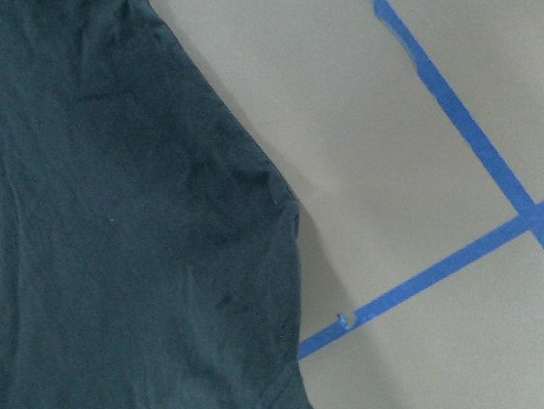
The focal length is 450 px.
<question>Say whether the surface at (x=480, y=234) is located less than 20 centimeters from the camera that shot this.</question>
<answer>No</answer>
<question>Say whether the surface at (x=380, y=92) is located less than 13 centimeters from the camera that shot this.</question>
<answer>No</answer>
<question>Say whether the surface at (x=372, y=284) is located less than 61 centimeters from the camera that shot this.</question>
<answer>Yes</answer>
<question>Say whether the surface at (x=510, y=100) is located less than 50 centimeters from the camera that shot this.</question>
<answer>Yes</answer>
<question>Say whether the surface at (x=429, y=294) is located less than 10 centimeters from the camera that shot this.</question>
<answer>No</answer>
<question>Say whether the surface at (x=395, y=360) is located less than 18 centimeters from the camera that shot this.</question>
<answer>No</answer>
